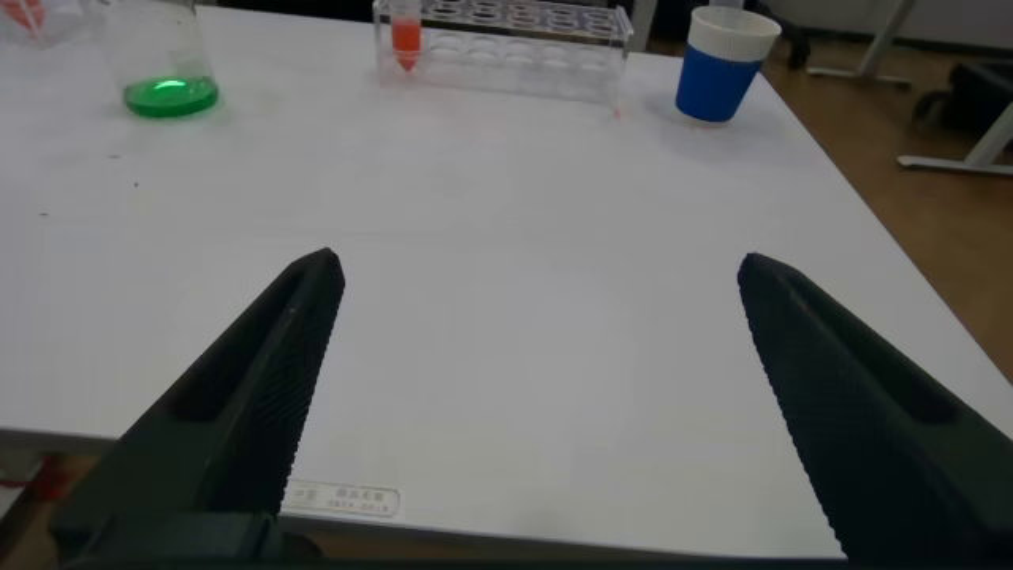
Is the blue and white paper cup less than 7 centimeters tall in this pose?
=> No
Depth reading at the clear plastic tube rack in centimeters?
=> 53.8 centimeters
